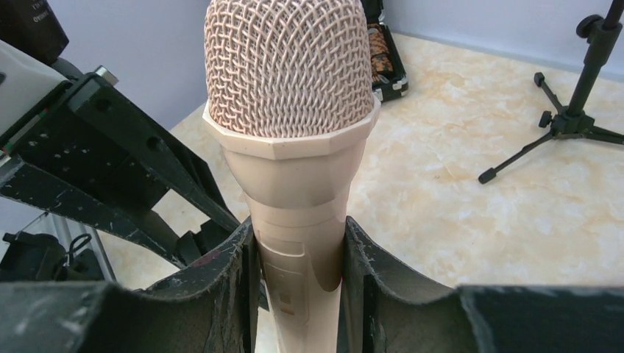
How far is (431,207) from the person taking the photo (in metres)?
0.41

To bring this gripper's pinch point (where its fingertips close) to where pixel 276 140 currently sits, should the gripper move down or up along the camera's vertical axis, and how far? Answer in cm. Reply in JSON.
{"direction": "up", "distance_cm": 2.9}

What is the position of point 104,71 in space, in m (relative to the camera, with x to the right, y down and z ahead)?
(-0.117, -0.060, 0.177)

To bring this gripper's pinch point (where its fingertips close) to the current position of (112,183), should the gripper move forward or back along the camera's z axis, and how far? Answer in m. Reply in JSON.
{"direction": "forward", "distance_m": 0.047}

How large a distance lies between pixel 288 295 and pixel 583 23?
1.287ft

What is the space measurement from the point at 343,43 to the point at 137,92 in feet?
2.48

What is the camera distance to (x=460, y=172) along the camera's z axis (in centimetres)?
43.0

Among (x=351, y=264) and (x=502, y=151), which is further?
(x=502, y=151)

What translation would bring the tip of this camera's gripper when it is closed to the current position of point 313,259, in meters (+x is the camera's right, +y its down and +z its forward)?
(0.004, 0.007, -0.042)

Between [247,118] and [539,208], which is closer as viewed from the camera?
[247,118]

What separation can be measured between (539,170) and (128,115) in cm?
44.6

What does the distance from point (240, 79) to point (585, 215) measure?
0.43 m

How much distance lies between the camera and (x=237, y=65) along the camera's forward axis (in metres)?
0.07

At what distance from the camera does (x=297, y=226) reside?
9.3 cm

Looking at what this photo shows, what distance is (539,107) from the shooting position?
17.73 inches

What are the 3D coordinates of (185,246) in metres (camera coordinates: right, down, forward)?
(-0.079, 0.043, 0.199)

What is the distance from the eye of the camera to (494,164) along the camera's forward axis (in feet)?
1.38

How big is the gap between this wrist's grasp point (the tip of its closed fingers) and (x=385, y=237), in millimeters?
284

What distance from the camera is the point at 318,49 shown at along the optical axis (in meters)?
0.07

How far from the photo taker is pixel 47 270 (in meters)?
0.42

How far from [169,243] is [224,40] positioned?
16.4 centimetres

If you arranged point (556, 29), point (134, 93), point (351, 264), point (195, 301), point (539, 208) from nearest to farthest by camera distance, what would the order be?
1. point (195, 301)
2. point (351, 264)
3. point (539, 208)
4. point (556, 29)
5. point (134, 93)

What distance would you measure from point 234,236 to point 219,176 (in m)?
0.49

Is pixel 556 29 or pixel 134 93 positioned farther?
pixel 134 93

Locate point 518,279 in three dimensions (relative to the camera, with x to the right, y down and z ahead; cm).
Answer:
(21.8, 10.6, 33.4)

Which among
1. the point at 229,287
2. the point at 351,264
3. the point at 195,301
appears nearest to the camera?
the point at 195,301

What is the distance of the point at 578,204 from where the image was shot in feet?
1.18
